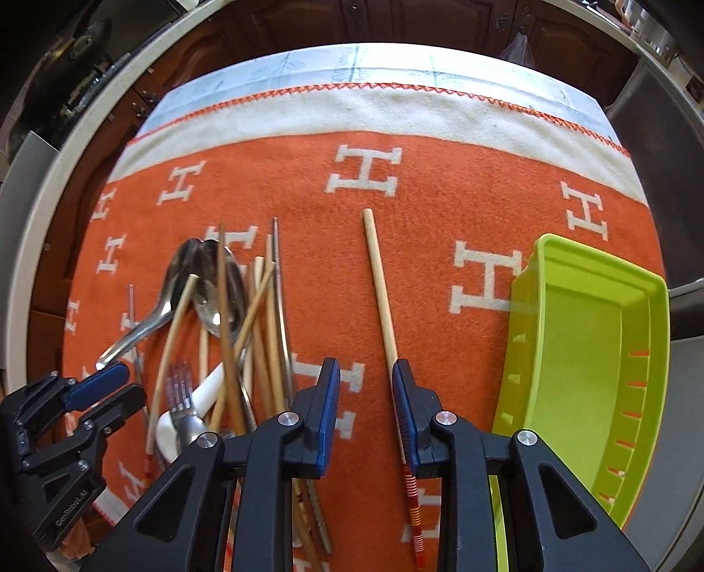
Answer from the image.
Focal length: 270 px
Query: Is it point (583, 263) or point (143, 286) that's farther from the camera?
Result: Point (143, 286)
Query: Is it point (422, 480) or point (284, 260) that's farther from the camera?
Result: Point (284, 260)
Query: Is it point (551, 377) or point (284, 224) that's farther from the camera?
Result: Point (284, 224)
